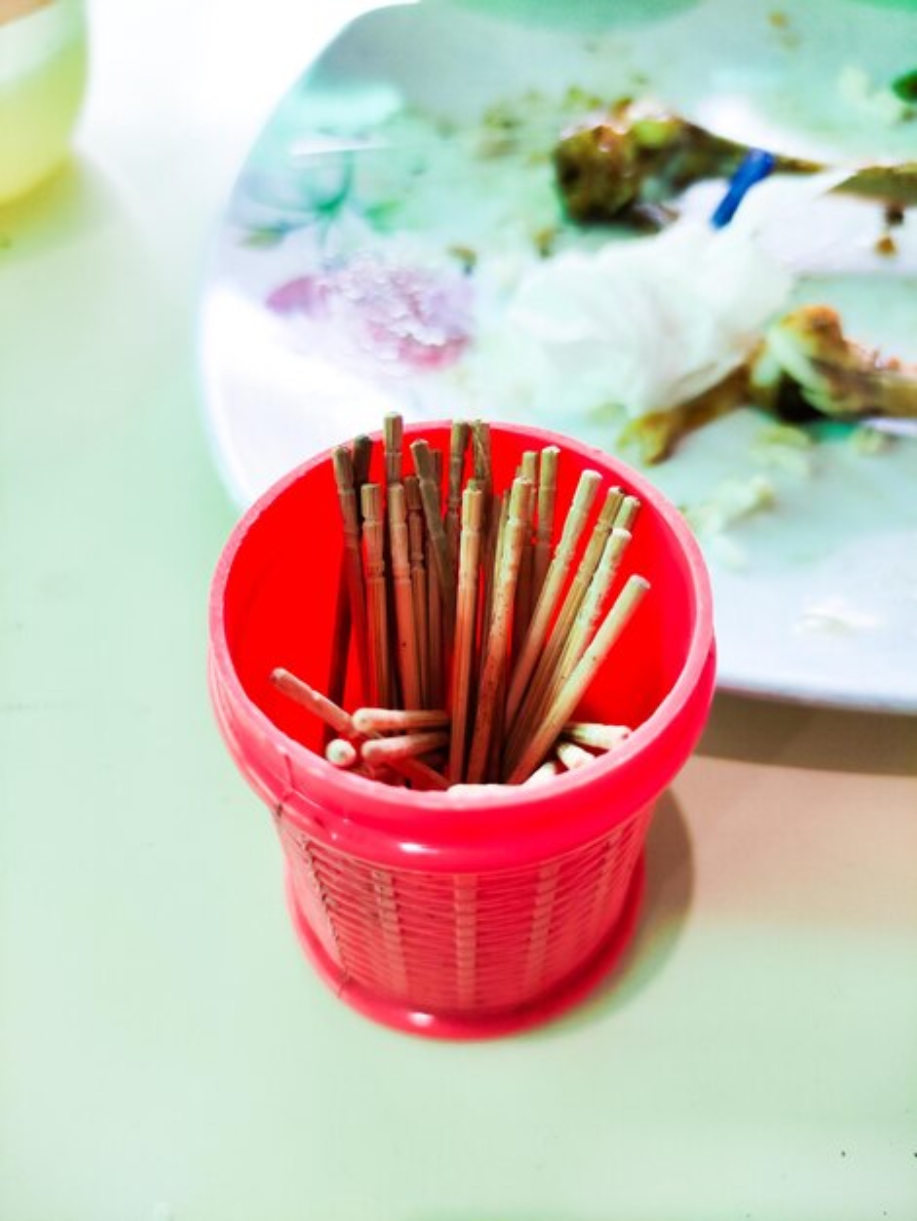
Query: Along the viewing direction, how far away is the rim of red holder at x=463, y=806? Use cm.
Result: The depth is 17.9 cm.
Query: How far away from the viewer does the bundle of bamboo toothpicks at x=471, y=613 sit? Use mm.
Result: The depth is 201 mm.
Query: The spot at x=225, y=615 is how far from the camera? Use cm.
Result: 19.2 cm, roughly.
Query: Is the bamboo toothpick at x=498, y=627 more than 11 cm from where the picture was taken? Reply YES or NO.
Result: YES
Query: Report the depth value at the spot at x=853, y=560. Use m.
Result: I'd say 0.250 m.
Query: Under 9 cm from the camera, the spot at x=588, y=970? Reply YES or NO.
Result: NO
